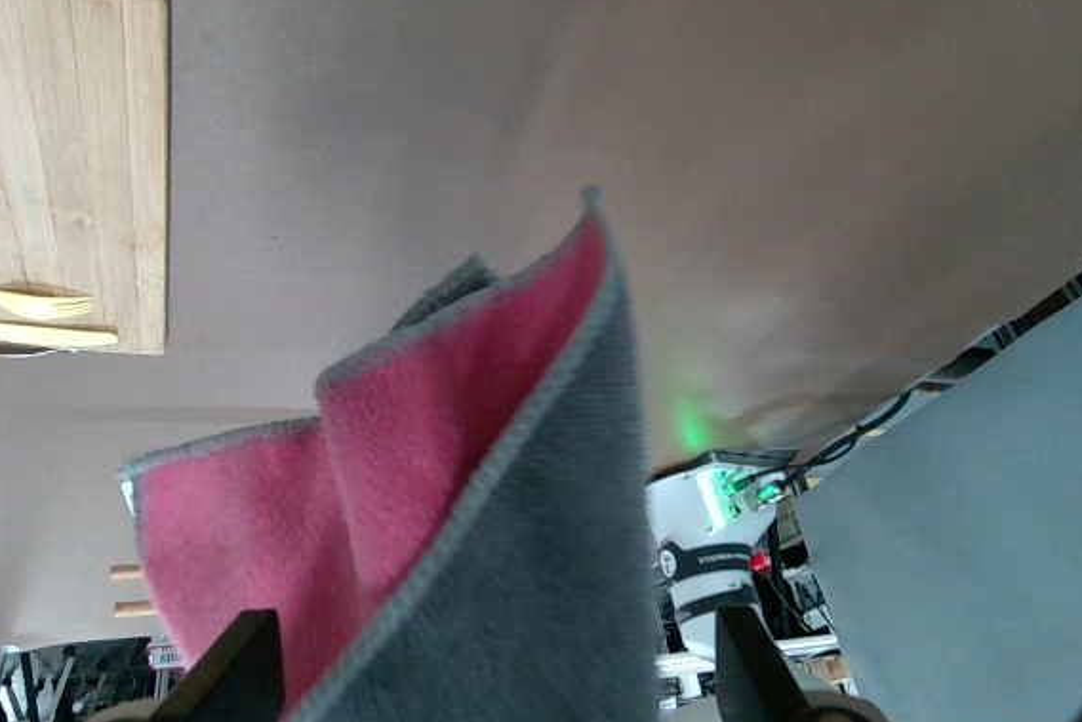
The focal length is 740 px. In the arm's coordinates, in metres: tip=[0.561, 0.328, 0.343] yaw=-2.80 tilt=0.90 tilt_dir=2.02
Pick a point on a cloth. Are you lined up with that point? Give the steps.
Cloth: pixel (450, 589)
Going straight down, the gripper lands at: (491, 531)
Gap right in the image ≈ -0.011 m
Gap up in the image ≈ 0.000 m
Image right, in the arm's axes = (cos(yaw), sin(yaw)) = (cos(-2.80), sin(-2.80)) = (-0.942, -0.335)
Image up, in the arm's axes = (-sin(yaw), cos(yaw)) = (0.335, -0.942)
Move = gap right × image right + gap up × image up = -0.011 × (-0.942, -0.335) + 0.000 × (0.335, -0.942) = (0.010, 0.004) m
Target = tip + move = (0.561, 0.328) + (0.010, 0.004) = (0.571, 0.332) m
Length of the move = √(0.010² + 0.004²) = 0.011 m
Lined up (within 0.02 m)? 0.011 < 0.02, so yes
